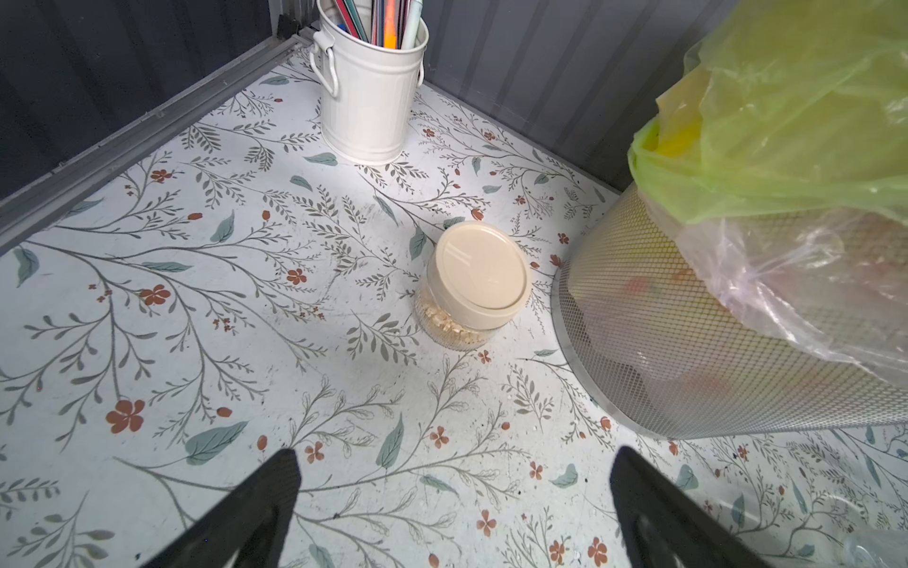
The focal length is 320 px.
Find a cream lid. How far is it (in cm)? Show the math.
Location: (478, 267)
Opposite edges: (439, 239), (519, 311)
Size in the image = √((519 - 439)² + (311 - 239)²) = 108 px
True size ≈ 7.6 cm
Distance = focal length · true size / size in the image = 320 · 7.6 / 108 = 22.5 cm
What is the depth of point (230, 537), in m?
0.067
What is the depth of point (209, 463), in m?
0.191
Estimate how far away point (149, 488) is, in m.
0.178
